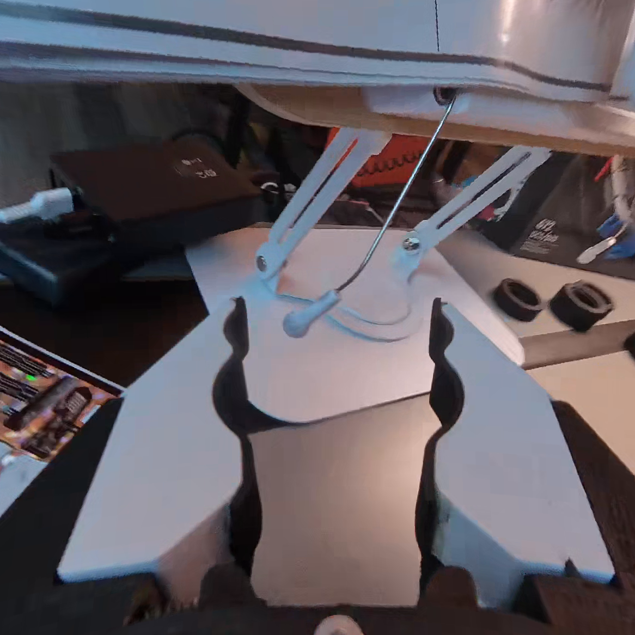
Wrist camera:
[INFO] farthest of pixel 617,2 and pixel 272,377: Pixel 272,377.
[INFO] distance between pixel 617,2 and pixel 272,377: 8.4 inches.
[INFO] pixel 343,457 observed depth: 8.7 inches.
